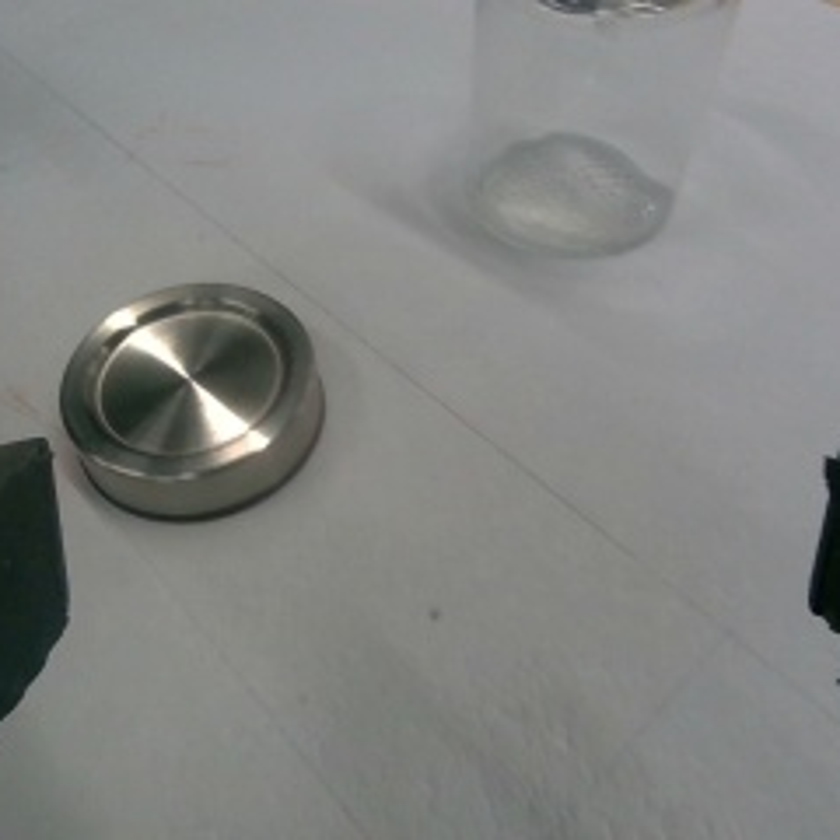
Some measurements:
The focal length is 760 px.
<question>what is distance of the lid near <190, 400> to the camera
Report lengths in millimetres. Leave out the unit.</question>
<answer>207</answer>
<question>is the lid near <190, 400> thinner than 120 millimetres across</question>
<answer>yes</answer>
